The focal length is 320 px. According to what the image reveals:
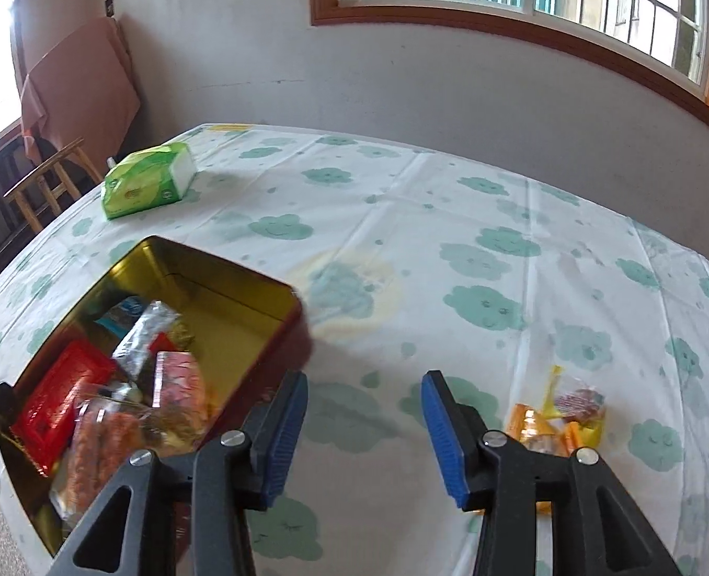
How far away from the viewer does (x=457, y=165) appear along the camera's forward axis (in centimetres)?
42.2

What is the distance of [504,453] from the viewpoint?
0.223 feet

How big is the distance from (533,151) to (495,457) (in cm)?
110.2

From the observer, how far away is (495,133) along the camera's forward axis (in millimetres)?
908

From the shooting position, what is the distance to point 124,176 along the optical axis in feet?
1.14

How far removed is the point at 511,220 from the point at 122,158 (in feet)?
9.35

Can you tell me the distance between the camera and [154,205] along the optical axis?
0.37m

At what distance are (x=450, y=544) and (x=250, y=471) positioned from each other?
13.7cm

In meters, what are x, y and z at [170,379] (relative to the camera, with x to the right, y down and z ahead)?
(-0.110, 0.054, 0.163)

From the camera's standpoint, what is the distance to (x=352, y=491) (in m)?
0.15

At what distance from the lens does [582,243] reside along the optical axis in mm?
299

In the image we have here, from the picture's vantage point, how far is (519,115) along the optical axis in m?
0.83

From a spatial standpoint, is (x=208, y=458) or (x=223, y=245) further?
(x=223, y=245)

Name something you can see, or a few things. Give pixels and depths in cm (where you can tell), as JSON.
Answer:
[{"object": "long red pack", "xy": [60, 401]}, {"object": "green tissue pack", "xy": [149, 181], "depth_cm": 34.6}]

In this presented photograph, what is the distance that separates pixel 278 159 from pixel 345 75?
843mm

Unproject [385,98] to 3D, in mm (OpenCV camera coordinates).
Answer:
(109, -688, 1015)

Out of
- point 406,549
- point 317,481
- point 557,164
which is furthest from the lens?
point 557,164

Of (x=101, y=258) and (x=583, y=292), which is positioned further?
(x=101, y=258)
